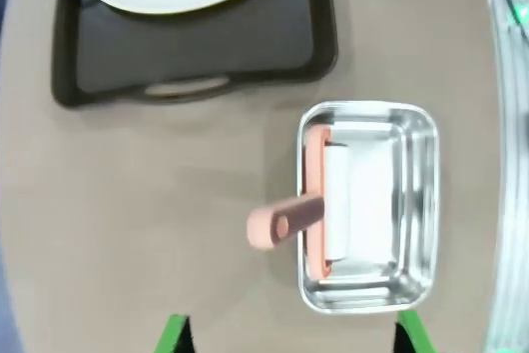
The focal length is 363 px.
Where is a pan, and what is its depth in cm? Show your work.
Location: (414, 205)
Edges: (367, 101), (367, 313)
Span in pixels = 313 - 101 = 212 px
True span ~ 18.7 cm
Depth = focal length * true span / span in pixels = 363 * 18.7 / 212 = 32.0 cm
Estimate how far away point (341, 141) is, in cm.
35.0
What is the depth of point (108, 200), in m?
0.342
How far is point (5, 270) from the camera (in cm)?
34.2
